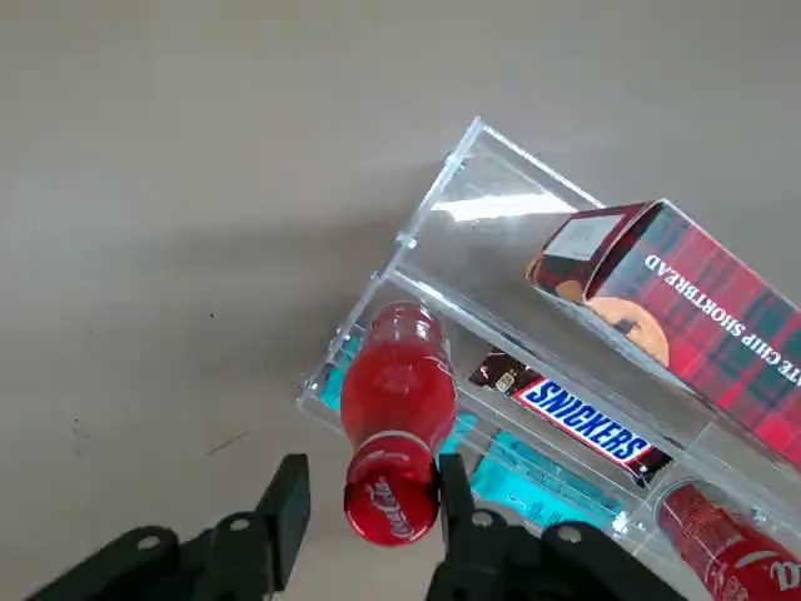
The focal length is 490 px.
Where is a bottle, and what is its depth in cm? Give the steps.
Pixel: (398, 388)
Opposite edges: (342, 416), (450, 431)
Apparent size = √((450 - 342)² + (431 - 416)²) = 109 px
True size ≈ 4.3 cm
Depth = focal length · true size / apparent size = 490 · 4.3 / 109 = 19.3 cm
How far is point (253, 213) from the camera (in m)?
0.38
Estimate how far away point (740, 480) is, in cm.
28.7
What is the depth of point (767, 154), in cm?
36.6
